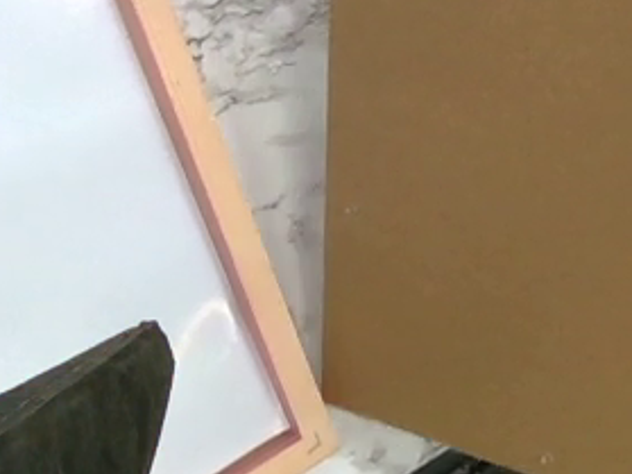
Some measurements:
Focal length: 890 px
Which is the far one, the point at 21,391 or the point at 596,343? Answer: Farther: the point at 596,343
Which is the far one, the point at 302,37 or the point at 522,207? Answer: Farther: the point at 302,37
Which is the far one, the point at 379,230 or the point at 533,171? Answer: Farther: the point at 379,230
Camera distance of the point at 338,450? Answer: Roughly 43.7 cm from the viewpoint.
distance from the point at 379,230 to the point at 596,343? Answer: Straight line: 9.7 cm.
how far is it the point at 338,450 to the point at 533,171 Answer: About 19.3 cm apart.
